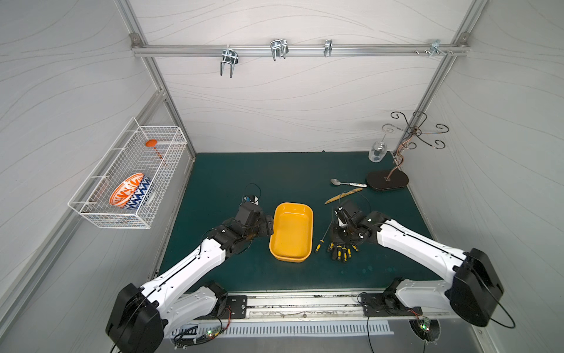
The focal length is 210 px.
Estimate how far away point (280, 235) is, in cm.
92.5
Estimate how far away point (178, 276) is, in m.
0.458
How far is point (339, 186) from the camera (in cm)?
109.0
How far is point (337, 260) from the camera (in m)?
0.848
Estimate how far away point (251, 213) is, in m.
0.613
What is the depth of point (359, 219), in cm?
65.2
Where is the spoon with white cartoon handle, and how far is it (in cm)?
(333, 181), 109.5 cm
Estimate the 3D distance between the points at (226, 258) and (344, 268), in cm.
50.1
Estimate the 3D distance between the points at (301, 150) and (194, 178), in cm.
60.1
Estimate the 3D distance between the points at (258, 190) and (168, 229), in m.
0.582
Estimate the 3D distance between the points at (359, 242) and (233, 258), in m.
0.398
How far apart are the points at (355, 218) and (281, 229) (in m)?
0.378
